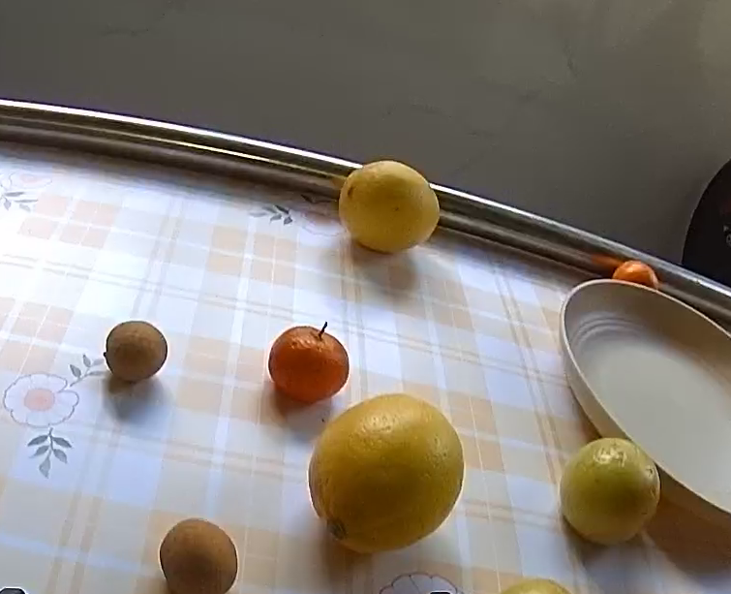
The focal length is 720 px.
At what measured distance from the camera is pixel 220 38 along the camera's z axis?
4.478 feet

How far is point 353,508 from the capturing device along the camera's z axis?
0.788 feet

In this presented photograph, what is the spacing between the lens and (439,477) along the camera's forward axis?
0.250 meters

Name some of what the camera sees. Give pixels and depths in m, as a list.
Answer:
- brown longan (197,561): 0.218 m
- metal pole (142,130): 0.450 m
- stemmed mandarin (309,362): 0.310 m
- large lemon (384,474): 0.242 m

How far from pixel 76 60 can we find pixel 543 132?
0.978m

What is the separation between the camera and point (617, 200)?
161.0 centimetres

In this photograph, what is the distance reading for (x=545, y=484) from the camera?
0.330m

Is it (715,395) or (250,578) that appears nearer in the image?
(250,578)

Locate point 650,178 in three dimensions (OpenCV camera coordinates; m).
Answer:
(0.662, -0.290, 1.577)

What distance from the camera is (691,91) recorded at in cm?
145.2

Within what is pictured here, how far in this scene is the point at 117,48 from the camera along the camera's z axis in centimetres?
135.2

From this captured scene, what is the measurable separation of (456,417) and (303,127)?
1.228m

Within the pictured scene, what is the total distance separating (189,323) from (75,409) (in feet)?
0.265

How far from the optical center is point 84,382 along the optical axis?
289 millimetres

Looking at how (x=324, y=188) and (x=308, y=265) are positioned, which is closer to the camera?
(x=308, y=265)

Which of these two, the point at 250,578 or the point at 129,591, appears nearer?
the point at 129,591

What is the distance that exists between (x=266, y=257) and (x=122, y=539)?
204 mm

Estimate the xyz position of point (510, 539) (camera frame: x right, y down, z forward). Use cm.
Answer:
(6.5, 10.1, 29.6)
